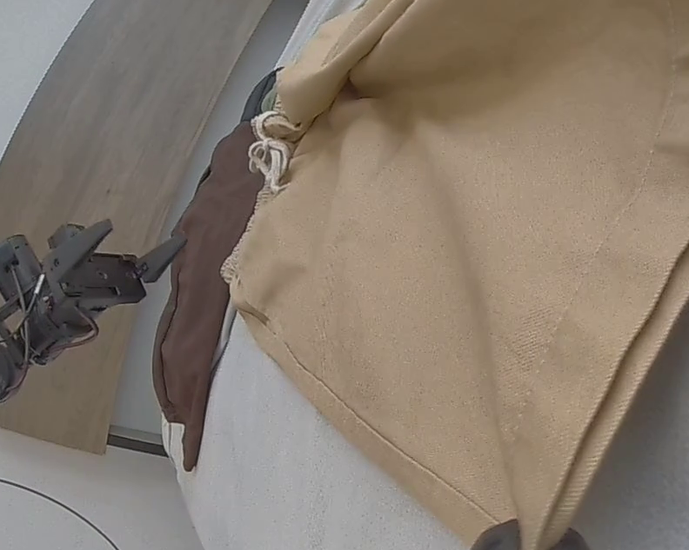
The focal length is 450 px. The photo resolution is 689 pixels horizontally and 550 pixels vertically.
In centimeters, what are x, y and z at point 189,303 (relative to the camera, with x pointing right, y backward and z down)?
(-19.0, -57.1, 3.3)

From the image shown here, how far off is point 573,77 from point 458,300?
7.9 cm

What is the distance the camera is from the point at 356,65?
0.25m

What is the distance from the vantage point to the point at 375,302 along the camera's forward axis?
0.19m

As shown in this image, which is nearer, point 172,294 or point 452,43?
point 452,43

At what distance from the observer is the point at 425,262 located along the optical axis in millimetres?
165

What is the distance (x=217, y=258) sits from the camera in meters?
0.53

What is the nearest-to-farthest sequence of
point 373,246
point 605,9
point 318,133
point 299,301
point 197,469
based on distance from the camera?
1. point 605,9
2. point 373,246
3. point 299,301
4. point 318,133
5. point 197,469

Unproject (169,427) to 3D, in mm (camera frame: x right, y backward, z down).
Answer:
(-321, -806, 258)

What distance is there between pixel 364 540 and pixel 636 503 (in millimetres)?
120

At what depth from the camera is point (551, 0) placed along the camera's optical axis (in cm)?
11.8

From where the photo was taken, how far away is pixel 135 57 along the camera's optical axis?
1029mm

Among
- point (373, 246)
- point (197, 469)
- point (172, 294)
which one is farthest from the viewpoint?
point (172, 294)

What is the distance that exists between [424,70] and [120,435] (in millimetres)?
1002

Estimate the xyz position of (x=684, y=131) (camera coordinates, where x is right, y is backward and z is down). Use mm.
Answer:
(73, -79, -34)

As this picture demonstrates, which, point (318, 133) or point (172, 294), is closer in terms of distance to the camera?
point (318, 133)

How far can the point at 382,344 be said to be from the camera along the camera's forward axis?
6.84 inches

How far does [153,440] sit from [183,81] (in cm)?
79.0

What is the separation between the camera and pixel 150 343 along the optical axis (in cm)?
100.1

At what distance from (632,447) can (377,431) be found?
102 millimetres

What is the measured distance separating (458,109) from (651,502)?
15.7 centimetres

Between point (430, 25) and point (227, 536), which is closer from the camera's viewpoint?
point (430, 25)

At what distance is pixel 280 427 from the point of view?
280 millimetres
